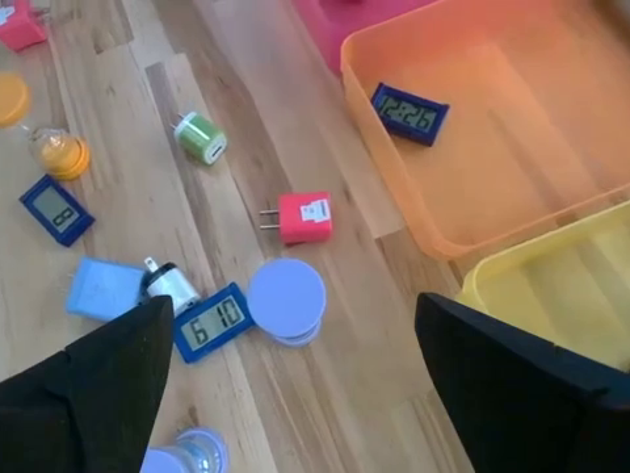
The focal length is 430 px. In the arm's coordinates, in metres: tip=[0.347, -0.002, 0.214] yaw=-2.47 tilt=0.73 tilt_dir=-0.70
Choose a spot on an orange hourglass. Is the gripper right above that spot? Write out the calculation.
Orange hourglass: pixel (0, 99)
Where the gripper would land: (330, 364)
Gap right in the picture ≈ -0.224 m
Gap up in the picture ≈ 0.181 m
Picture right, in the arm's axes = (cos(yaw), sin(yaw)) = (cos(-2.47), sin(-2.47)) = (-0.783, -0.622)
Picture up, in the arm's axes = (-sin(yaw), cos(yaw)) = (0.622, -0.783)
Move = gap right × picture right + gap up × picture up = -0.224 × (-0.783, -0.622) + 0.181 × (0.622, -0.783) = (0.288, -0.002) m
Goal = tip + move = (0.347, -0.002) + (0.288, -0.002) = (0.635, -0.004) m
Length of the move = √(0.288² + (-0.002)²) = 0.288 m
Lined up (within 0.02 m)? 0.288 ≥ 0.02, so no
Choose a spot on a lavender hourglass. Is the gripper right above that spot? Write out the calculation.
Lavender hourglass: pixel (286, 296)
Where the gripper would land: (330, 364)
Gap right in the picture ≈ -0.019 m
Gap up in the picture ≈ 0.031 m
Picture right, in the arm's axes = (cos(yaw), sin(yaw)) = (cos(-2.47), sin(-2.47)) = (-0.783, -0.622)
Picture up, in the arm's axes = (-sin(yaw), cos(yaw)) = (0.622, -0.783)
Move = gap right × picture right + gap up × picture up = -0.019 × (-0.783, -0.622) + 0.031 × (0.622, -0.783) = (0.034, -0.012) m
Goal = tip + move = (0.347, -0.002) + (0.034, -0.012) = (0.381, -0.014) m
Length of the move = √(0.034² + (-0.012)²) = 0.036 m
Lined up (within 0.02 m)? 0.036 ≥ 0.02, so no
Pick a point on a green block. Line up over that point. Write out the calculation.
Green block: pixel (200, 138)
Where the gripper would land: (330, 364)
Gap right in the picture ≈ -0.097 m
Gap up in the picture ≈ 0.180 m
Picture right, in the arm's axes = (cos(yaw), sin(yaw)) = (cos(-2.47), sin(-2.47)) = (-0.783, -0.622)
Picture up, in the arm's axes = (-sin(yaw), cos(yaw)) = (0.622, -0.783)
Move = gap right × picture right + gap up × picture up = -0.097 × (-0.783, -0.622) + 0.180 × (0.622, -0.783) = (0.188, -0.081) m
Goal = tip + move = (0.347, -0.002) + (0.188, -0.081) = (0.535, -0.083) m
Length of the move = √(0.188² + (-0.081)²) = 0.205 m
Lined up before the move (within 0.02 m)? 0.205 ≥ 0.02, so no
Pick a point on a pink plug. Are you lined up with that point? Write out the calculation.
Pink plug: pixel (303, 218)
Where the gripper would land: (330, 364)
Gap right in the picture ≈ -0.013 m
Gap up in the picture ≈ 0.102 m
Picture right, in the arm's axes = (cos(yaw), sin(yaw)) = (cos(-2.47), sin(-2.47)) = (-0.783, -0.622)
Picture up, in the arm's axes = (-sin(yaw), cos(yaw)) = (0.622, -0.783)
Move = gap right × picture right + gap up × picture up = -0.013 × (-0.783, -0.622) + 0.102 × (0.622, -0.783) = (0.074, -0.072) m
Goal = tip + move = (0.347, -0.002) + (0.074, -0.072) = (0.421, -0.074) m
Length of the move = √(0.074² + (-0.072)²) = 0.103 m
Lined up (within 0.02 m)? 0.103 ≥ 0.02, so no
